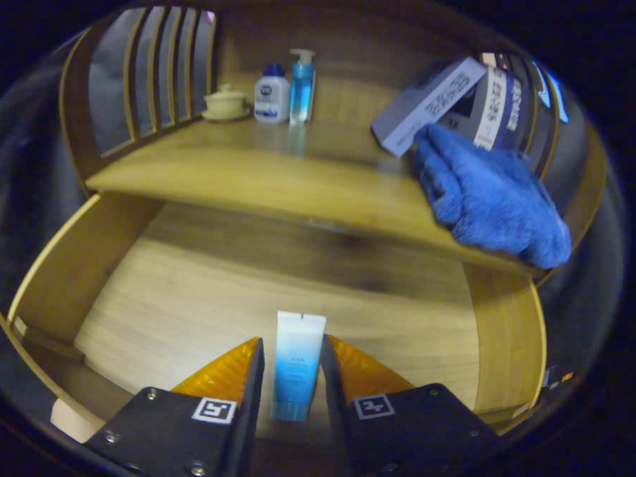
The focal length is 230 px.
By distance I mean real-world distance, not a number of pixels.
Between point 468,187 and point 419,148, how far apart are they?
0.121 meters

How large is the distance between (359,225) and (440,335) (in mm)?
192

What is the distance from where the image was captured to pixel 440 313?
0.248m

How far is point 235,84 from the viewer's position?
36.3 centimetres

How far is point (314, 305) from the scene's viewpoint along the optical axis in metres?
0.237

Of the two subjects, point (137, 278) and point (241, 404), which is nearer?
point (241, 404)

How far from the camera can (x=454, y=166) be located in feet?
0.534

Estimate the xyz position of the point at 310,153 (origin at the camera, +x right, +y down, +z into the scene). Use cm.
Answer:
(-0.6, -11.4, 25.5)

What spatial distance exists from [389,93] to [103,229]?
53.9cm

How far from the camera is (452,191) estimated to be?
158mm

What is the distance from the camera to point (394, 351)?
20.7 cm

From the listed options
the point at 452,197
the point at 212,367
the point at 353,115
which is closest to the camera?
the point at 212,367

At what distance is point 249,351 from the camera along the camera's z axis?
4.40 inches

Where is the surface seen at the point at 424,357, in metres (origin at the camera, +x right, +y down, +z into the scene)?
(0.121, 0.145, 0.203)

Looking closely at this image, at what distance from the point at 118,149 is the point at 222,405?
34.6 centimetres

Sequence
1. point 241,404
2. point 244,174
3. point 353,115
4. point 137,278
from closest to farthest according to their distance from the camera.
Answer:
1. point 241,404
2. point 244,174
3. point 137,278
4. point 353,115

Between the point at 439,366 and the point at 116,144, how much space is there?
32.62 inches

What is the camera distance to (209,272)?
24.9 cm

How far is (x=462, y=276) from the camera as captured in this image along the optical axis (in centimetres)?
29.8

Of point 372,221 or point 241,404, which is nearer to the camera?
point 241,404

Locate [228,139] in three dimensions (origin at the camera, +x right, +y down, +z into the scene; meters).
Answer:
(-0.116, -0.157, 0.271)

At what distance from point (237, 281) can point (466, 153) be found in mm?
286
